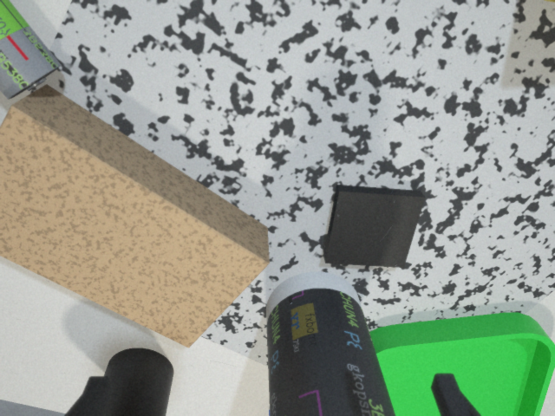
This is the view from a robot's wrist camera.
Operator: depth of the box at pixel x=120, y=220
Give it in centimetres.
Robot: 19.6 cm
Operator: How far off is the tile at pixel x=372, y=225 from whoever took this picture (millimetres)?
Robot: 236 mm
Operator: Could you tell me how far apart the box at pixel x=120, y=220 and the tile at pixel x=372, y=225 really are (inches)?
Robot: 5.1 in
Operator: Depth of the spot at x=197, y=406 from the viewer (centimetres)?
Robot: 31.5 cm
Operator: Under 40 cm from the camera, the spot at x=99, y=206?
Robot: Yep
